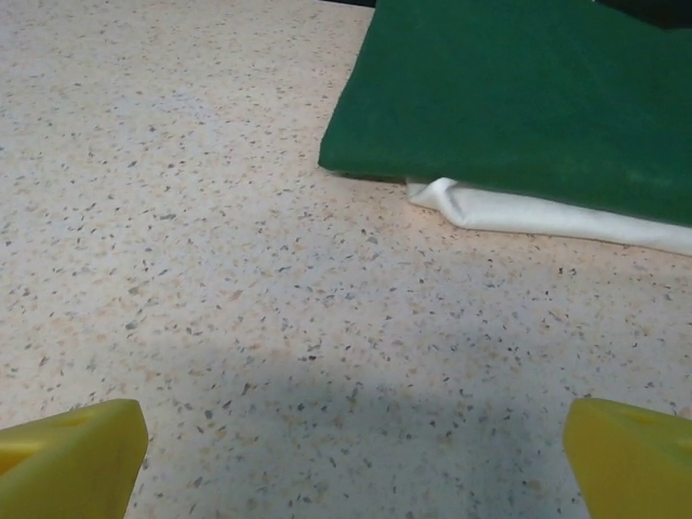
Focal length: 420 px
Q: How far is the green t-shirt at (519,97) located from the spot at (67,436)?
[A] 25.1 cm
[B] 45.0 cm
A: A
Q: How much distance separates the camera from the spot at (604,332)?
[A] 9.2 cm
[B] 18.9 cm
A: B
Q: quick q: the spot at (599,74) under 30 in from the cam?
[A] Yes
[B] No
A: A
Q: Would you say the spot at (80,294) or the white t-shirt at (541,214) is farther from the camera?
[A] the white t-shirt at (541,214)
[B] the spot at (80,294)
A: A
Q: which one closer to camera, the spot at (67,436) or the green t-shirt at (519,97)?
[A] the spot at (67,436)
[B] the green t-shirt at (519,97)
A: A
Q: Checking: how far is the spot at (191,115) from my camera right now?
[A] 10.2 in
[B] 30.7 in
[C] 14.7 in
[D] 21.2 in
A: A
